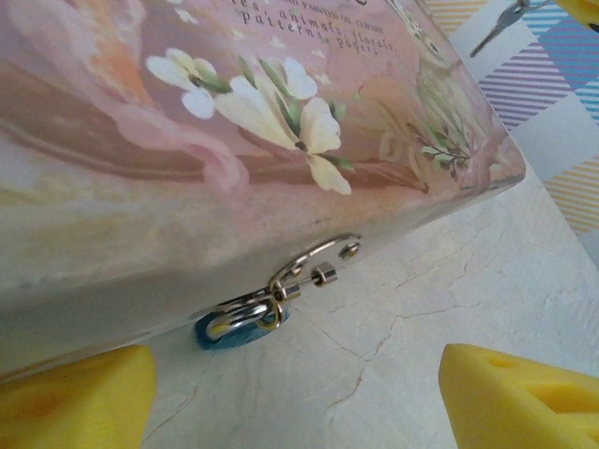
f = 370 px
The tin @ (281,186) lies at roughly 6.8 centimetres from the camera.
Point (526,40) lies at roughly 50.2 centimetres from the camera.
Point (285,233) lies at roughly 6.4 centimetres from the camera.
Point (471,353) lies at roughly 8.2 centimetres from the camera.
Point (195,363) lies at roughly 12.0 centimetres from the camera.
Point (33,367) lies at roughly 6.6 centimetres from the camera.
